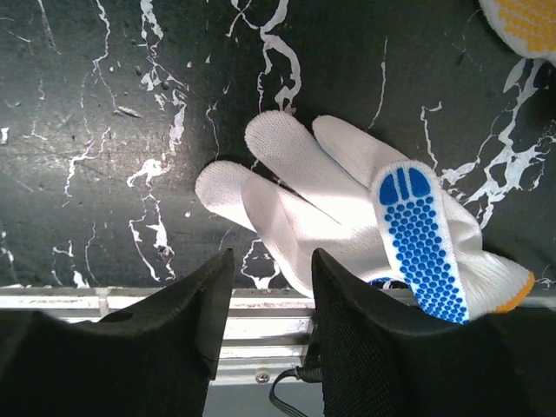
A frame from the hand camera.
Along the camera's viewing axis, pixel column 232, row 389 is 264 mm out.
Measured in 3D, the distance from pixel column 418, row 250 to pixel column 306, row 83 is 95 mm.
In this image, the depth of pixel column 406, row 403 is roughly 50 mm.
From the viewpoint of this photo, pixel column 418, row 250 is 165 mm away.
